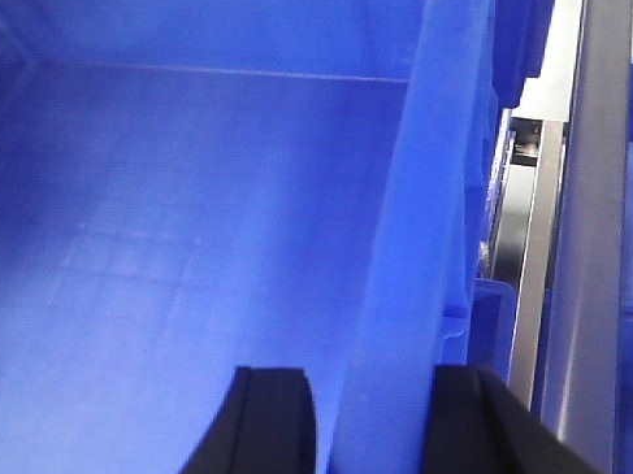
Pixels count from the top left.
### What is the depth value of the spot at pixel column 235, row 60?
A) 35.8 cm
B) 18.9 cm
A

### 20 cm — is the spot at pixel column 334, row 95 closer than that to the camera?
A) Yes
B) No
B

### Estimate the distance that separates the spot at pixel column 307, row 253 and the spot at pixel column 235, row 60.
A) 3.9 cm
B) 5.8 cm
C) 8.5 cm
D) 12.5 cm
D

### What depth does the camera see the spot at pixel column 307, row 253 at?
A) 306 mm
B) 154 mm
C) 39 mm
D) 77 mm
A

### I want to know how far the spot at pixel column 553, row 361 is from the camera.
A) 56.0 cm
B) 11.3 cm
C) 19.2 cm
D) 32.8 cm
D

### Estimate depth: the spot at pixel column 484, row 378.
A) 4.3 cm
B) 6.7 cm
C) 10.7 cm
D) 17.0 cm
C

